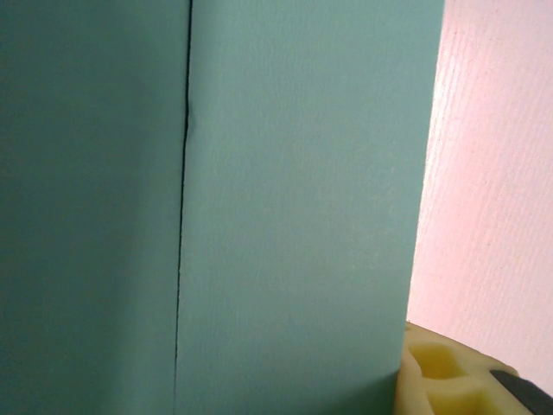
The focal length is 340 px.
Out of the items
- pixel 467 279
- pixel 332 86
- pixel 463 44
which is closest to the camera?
pixel 332 86

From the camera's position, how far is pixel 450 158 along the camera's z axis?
0.170 meters

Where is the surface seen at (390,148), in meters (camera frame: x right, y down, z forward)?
(0.022, -0.011, 0.062)

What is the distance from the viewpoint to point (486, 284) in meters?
0.184

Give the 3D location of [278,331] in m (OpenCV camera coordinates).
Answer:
(0.001, 0.024, 0.064)

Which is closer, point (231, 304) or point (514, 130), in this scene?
point (231, 304)

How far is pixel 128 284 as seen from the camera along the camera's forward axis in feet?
0.198

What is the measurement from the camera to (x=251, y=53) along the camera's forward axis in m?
0.059

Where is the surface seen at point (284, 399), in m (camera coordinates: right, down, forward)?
(0.002, 0.037, 0.065)

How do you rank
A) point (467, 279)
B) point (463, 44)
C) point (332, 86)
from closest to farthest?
1. point (332, 86)
2. point (463, 44)
3. point (467, 279)

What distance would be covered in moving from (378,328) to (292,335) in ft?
0.055

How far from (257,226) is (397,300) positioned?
0.031 meters

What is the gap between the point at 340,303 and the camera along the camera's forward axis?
6.4 cm

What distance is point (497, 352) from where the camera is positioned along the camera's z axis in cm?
19.2

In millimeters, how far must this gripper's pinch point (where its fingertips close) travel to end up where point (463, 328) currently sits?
144

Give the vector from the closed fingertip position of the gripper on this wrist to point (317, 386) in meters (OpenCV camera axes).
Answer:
(0.007, 0.000, -0.028)

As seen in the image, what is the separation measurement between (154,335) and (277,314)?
2.3 centimetres

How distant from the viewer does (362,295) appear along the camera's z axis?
2.54 inches

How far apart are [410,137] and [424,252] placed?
130 mm

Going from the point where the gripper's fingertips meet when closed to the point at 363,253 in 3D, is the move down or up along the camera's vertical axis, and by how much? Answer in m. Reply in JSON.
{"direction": "up", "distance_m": 0.026}

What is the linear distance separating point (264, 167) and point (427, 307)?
16.0 centimetres

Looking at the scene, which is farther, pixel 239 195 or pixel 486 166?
pixel 486 166

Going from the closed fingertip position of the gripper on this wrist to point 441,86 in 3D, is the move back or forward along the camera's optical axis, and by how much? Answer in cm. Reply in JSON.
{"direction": "forward", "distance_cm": 7.0}

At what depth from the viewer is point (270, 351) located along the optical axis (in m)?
0.065

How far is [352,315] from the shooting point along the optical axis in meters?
0.065

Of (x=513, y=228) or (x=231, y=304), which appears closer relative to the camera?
(x=231, y=304)

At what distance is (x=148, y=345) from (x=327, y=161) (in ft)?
0.156
